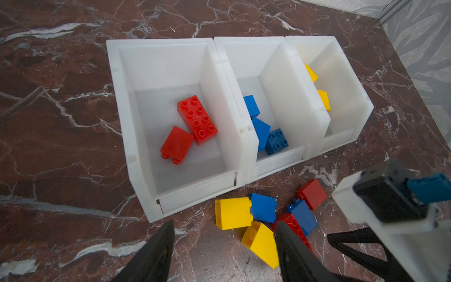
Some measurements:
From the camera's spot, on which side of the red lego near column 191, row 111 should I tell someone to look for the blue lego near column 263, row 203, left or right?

right

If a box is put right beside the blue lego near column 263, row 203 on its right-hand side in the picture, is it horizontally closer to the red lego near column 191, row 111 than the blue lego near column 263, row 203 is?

no

